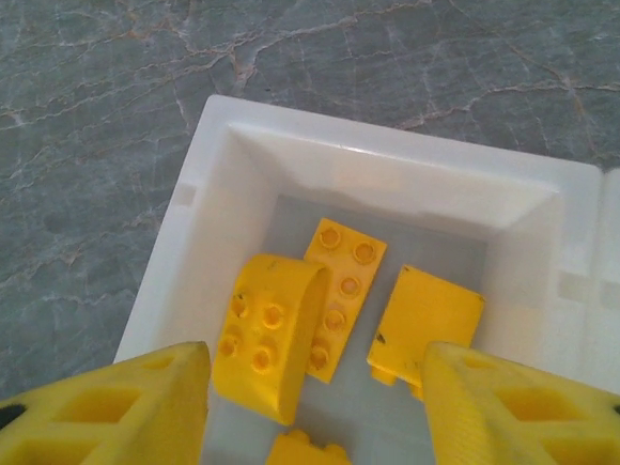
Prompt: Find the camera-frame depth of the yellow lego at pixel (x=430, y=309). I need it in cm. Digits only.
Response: 15.1

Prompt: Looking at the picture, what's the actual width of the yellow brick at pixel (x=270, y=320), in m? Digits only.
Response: 0.036

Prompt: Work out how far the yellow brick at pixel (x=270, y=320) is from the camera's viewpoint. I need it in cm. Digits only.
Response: 15.8

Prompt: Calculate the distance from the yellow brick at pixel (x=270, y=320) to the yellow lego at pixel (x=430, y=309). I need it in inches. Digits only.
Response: 2.3

